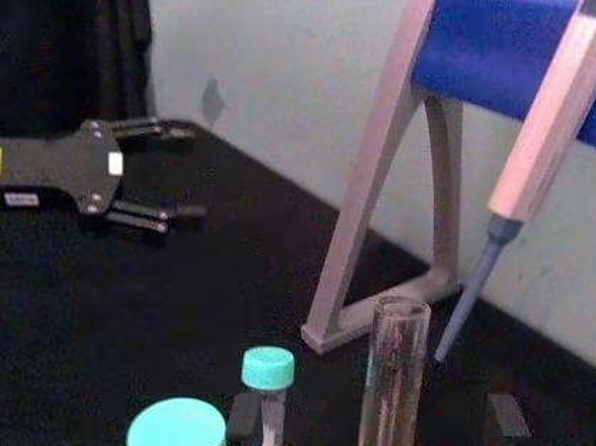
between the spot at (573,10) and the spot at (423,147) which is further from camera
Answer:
the spot at (423,147)
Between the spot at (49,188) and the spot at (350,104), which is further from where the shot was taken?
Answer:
the spot at (350,104)
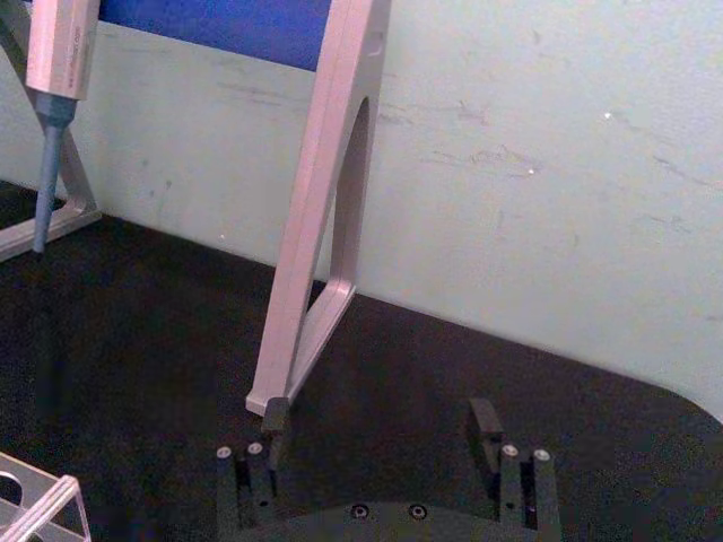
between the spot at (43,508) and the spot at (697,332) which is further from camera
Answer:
the spot at (697,332)
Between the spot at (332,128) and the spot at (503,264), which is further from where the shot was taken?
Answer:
the spot at (503,264)
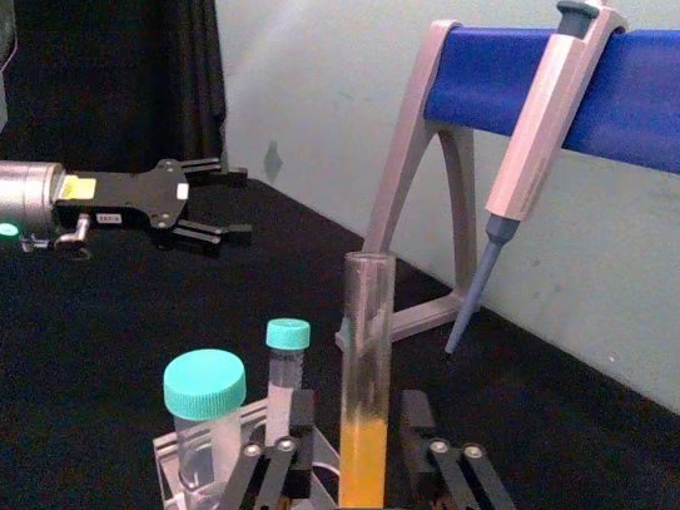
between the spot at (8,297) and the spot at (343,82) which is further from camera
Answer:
the spot at (343,82)
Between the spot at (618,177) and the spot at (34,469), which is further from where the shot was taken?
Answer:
the spot at (618,177)
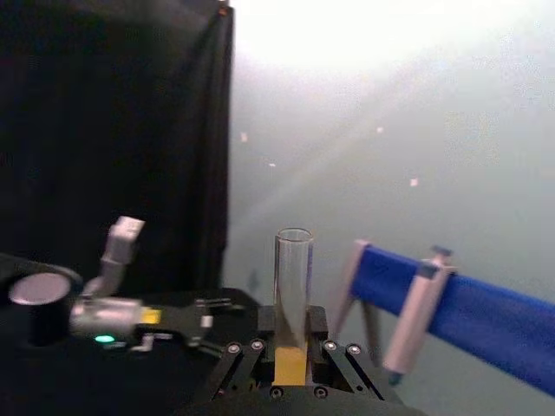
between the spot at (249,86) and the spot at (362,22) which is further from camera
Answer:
the spot at (249,86)
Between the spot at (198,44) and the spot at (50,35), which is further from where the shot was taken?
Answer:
the spot at (198,44)
